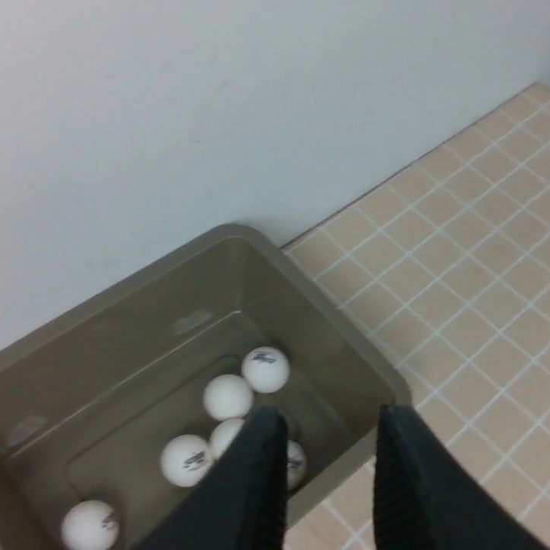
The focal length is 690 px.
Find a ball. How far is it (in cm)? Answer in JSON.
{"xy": [90, 524], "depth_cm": 50.1}
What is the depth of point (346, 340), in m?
0.54
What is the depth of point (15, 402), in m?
0.53
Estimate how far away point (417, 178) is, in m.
0.76
